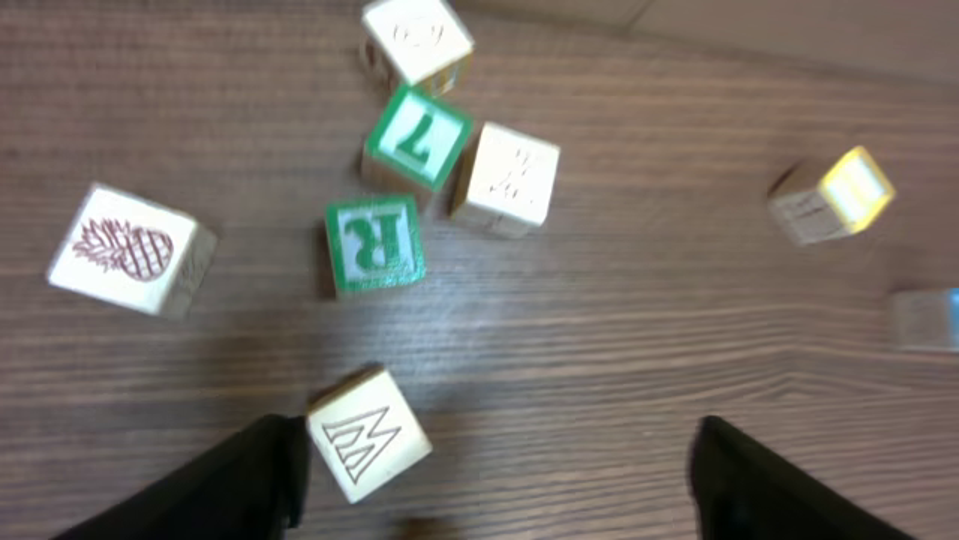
**Question:** Which way, up or down in its own camera frame, should the end effector shift to point directly at the lettered cube at column 135, row 255?
**Answer:** up

**Question:** In order to align with the lettered cube at column 135, row 255, should the arm translate left or right?
**Answer:** left

**Question:** Distance from the jaw tips to the pale wooden cube at column 367, row 434 along the approach axis? I need it in cm.
**Answer:** 4.6

**Question:** Gripper needs to go left or right to reach the pale wooden cube at column 367, row 434?
**Answer:** left

**Question:** How far is the lettered cube at column 135, row 255 beyond where the jaws currently end, along the gripper axis? I need it in cm.
**Answer:** 5.7

